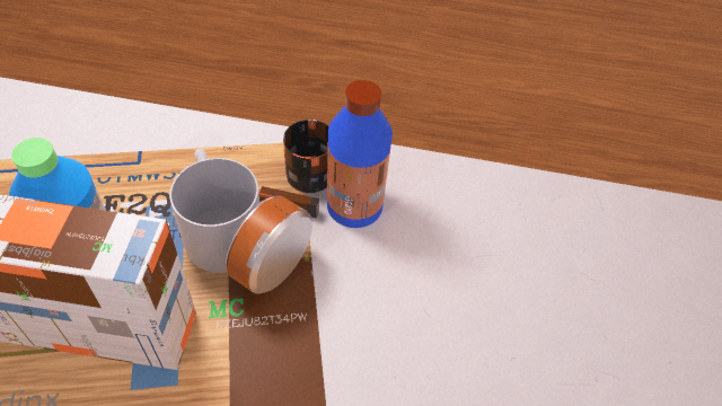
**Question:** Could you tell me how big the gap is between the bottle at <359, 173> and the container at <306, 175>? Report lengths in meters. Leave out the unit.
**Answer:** 0.006

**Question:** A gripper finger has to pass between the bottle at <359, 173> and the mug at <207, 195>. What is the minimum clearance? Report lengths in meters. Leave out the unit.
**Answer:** 0.068

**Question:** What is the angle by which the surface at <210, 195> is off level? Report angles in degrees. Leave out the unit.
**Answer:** 90

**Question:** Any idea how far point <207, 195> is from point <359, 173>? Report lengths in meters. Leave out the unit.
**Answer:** 0.157

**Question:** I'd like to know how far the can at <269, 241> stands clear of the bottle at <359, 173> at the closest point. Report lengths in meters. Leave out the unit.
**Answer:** 0.038

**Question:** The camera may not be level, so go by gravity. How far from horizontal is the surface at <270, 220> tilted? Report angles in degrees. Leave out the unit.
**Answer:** 1

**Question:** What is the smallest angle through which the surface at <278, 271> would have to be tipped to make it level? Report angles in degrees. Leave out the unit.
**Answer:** 90

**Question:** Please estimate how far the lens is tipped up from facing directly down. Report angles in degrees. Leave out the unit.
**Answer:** 37

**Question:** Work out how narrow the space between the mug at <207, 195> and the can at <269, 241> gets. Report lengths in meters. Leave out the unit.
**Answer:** 0.004

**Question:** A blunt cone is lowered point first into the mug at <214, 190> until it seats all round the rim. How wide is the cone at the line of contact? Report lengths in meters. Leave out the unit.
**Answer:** 0.073

